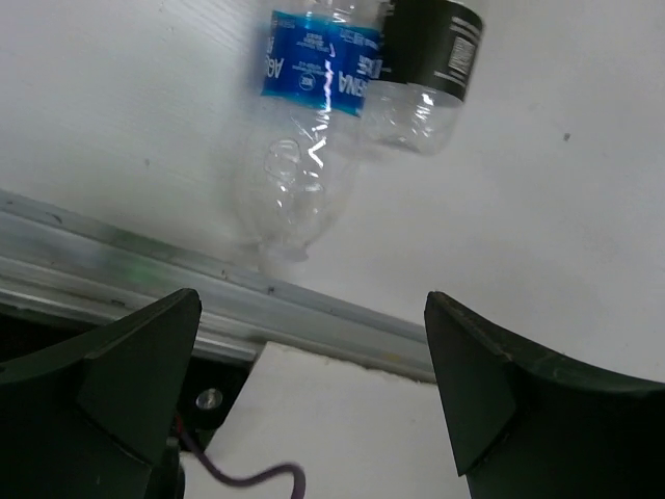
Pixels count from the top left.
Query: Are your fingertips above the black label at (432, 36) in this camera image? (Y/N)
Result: N
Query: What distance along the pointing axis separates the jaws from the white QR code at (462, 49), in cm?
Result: around 13.8 cm
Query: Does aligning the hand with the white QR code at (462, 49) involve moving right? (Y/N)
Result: Y
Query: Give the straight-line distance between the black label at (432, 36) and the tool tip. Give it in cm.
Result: around 15.5 cm
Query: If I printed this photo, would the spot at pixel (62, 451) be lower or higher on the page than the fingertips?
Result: lower
